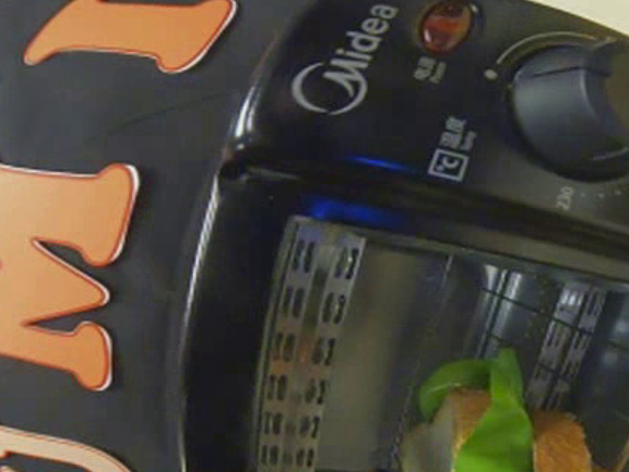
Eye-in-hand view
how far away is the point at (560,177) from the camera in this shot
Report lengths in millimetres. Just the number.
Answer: 89
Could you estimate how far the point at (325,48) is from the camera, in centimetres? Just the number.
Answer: 9.0
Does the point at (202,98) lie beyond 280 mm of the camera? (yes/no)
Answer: Yes.
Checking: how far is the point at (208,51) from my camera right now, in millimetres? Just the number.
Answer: 627
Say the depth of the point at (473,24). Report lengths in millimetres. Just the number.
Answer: 90
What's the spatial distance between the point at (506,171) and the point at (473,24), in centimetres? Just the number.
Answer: 3.8
